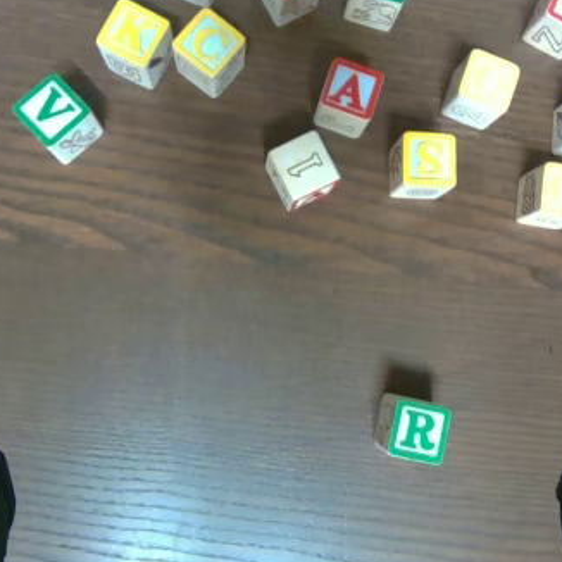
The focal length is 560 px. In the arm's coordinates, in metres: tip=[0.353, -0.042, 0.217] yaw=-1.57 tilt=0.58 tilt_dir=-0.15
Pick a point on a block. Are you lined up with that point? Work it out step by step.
Block: at (133, 37)
Going straight down, the gripper lands at: (239, 388)
Gap right in the picture ≈ -0.062 m
Gap up in the picture ≈ 0.187 m
Picture right, in the arm's axes = (cos(yaw), sin(yaw)) = (cos(-1.57), sin(-1.57)) = (0.001, -1.000)
Picture up, in the arm's axes = (-sin(yaw), cos(yaw)) = (1.000, 0.001)
Move = gap right × picture right + gap up × picture up = -0.062 × (0.001, -1.000) + 0.187 × (1.000, 0.001) = (0.187, 0.062) m
Target = tip + move = (0.353, -0.042) + (0.187, 0.062) = (0.540, 0.020) m
Distance to move = √(0.187² + 0.062²) = 0.197 m
Lined up (within 0.02 m)? 0.197 ≥ 0.02, so no
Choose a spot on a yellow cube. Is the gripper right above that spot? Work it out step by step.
Yellow cube: at (559, 183)
Going straight down, the gripper lands at: (239, 388)
Gap right in the picture ≈ 0.174 m
Gap up in the picture ≈ 0.116 m
Picture right, in the arm's axes = (cos(yaw), sin(yaw)) = (cos(-1.57), sin(-1.57)) = (0.001, -1.000)
Picture up, in the arm's axes = (-sin(yaw), cos(yaw)) = (1.000, 0.001)
Move = gap right × picture right + gap up × picture up = 0.174 × (0.001, -1.000) + 0.116 × (1.000, 0.001) = (0.116, -0.174) m
Target = tip + move = (0.353, -0.042) + (0.116, -0.174) = (0.469, -0.216) m
Distance to move = √(0.116² + (-0.174)²) = 0.209 m
Lined up (within 0.02 m)? 0.209 ≥ 0.02, so no
